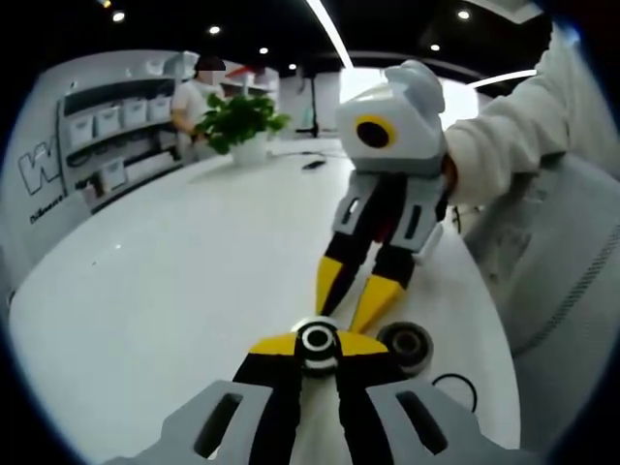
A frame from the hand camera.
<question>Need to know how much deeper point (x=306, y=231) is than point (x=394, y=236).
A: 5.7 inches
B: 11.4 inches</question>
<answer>A</answer>
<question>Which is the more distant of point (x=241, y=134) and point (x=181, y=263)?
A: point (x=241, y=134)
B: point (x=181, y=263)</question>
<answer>A</answer>
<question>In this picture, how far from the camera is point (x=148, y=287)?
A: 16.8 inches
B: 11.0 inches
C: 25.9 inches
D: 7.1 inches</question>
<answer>D</answer>
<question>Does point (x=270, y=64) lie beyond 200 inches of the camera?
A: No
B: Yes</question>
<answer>A</answer>
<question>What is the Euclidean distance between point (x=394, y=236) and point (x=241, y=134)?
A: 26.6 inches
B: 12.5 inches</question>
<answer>A</answer>
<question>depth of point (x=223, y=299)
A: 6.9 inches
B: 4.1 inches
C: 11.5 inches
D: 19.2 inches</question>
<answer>A</answer>
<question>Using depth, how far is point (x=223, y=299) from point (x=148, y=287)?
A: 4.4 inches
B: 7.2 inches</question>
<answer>A</answer>
